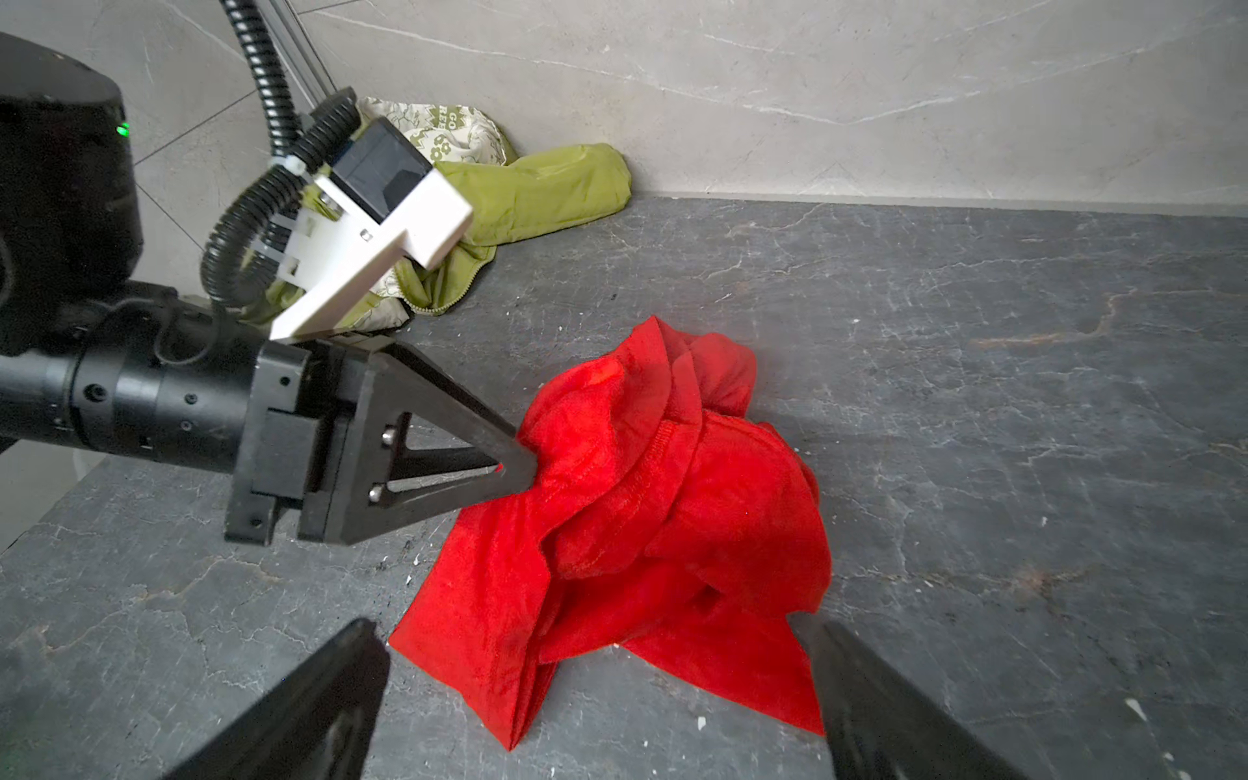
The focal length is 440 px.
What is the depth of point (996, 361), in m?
0.321
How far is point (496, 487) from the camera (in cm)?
19.0
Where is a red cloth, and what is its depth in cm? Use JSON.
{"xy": [660, 545], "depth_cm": 20.4}
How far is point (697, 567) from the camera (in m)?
0.208
